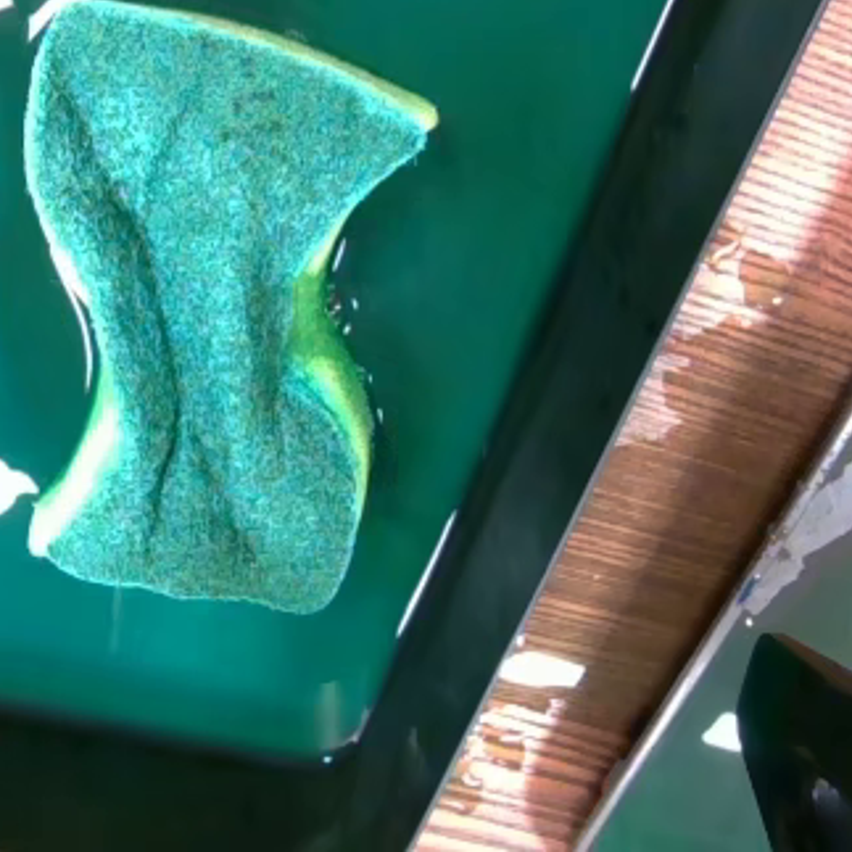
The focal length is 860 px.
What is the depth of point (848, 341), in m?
0.205
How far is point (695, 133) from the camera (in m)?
0.159
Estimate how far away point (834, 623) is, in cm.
23.5
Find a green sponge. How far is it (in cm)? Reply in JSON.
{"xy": [217, 138], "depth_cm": 14.6}
